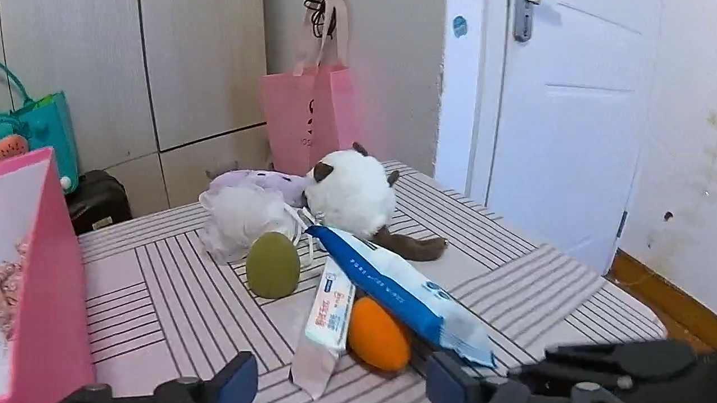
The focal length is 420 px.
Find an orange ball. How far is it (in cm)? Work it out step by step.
Position in the image: (377, 340)
Edges: (351, 314), (405, 365)
Size in pixels = √((405 − 351)² + (365 − 314)²) = 74 px
Physical size ≈ 4.3 cm
Distance = focal length × physical size / size in pixels = 420 × 4.3 / 74 = 24.4 cm
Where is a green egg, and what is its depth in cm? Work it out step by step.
Position in the image: (271, 266)
Edges: (273, 231), (273, 298)
Size in pixels = 298 − 231 = 67 px
Physical size ≈ 4.8 cm
Distance = focal length × physical size / size in pixels = 420 × 4.8 / 67 = 30.1 cm
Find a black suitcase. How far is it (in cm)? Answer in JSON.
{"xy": [99, 202], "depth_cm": 77.8}
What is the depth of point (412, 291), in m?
0.23
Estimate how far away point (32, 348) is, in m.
0.12
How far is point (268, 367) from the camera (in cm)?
24.9
